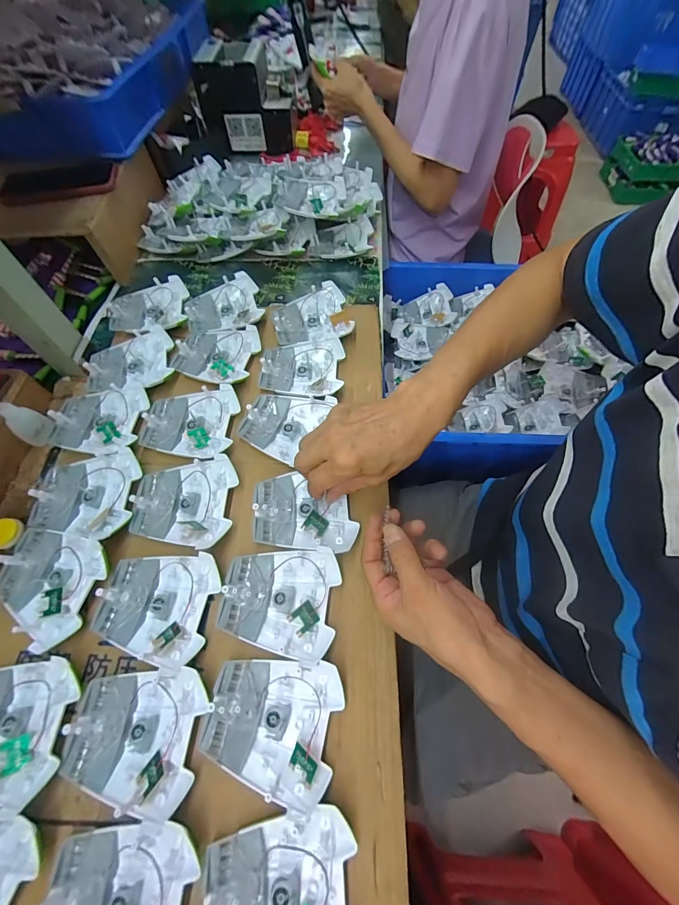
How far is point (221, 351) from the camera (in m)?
0.472
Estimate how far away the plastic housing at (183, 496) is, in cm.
38.3
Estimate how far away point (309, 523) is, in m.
0.371
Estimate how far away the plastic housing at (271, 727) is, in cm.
29.7
